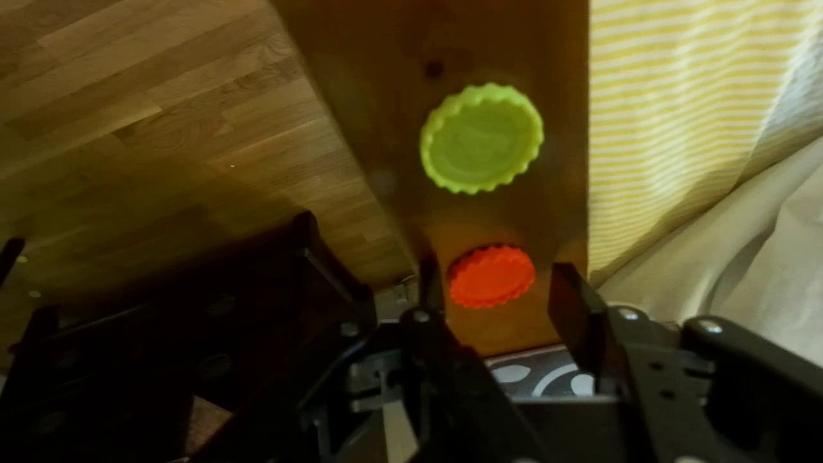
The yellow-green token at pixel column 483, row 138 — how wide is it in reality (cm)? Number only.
3.2
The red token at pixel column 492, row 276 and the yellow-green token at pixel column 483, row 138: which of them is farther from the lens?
red token
